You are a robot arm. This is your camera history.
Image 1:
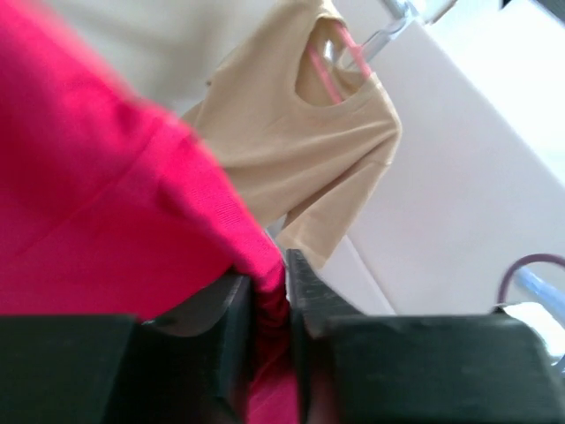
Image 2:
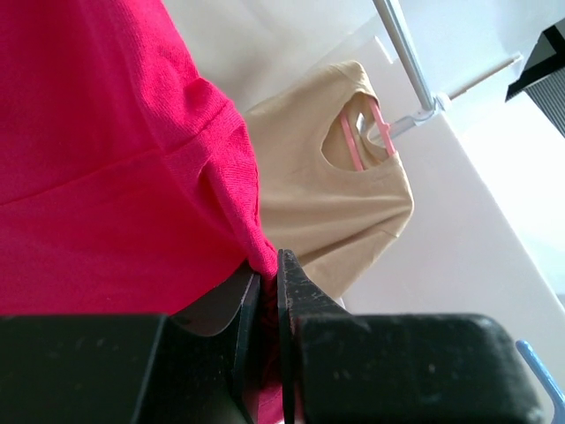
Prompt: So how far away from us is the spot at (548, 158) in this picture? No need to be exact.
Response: 1634 millimetres

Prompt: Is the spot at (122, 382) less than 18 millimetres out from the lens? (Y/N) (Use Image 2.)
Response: N

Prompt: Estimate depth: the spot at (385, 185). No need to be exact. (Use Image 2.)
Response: 558 millimetres

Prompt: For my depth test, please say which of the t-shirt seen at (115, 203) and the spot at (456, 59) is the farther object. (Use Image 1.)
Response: The spot at (456, 59)

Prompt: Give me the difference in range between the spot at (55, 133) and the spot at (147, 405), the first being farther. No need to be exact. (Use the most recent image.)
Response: 113 millimetres

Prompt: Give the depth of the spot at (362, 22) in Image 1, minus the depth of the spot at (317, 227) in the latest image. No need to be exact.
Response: 95 millimetres

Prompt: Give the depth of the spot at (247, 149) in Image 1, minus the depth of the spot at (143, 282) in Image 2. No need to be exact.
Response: 483 millimetres

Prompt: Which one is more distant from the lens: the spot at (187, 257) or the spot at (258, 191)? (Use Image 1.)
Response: The spot at (258, 191)

